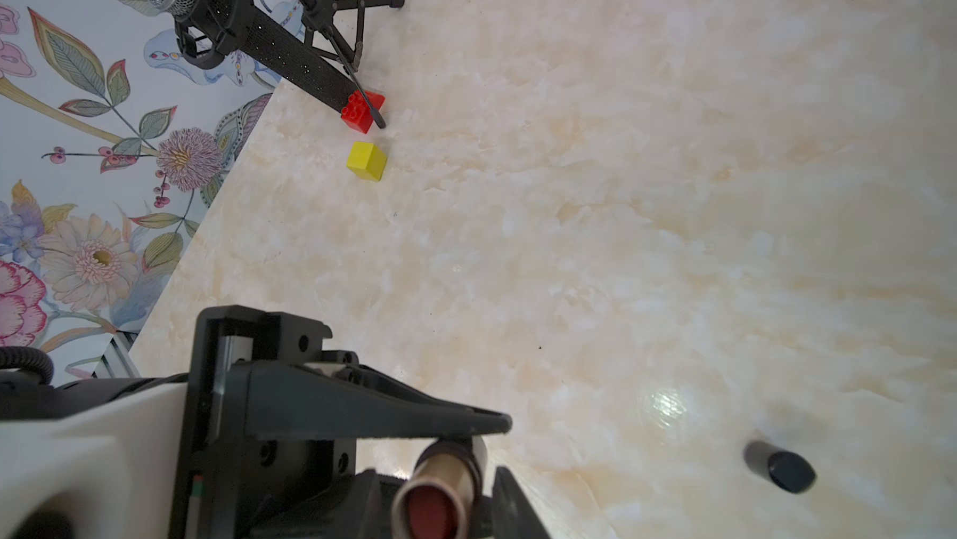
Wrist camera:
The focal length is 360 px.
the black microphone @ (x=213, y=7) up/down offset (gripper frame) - up 0.148 m
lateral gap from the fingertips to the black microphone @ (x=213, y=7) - left 0.180 m
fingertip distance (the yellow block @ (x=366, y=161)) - 0.353 m
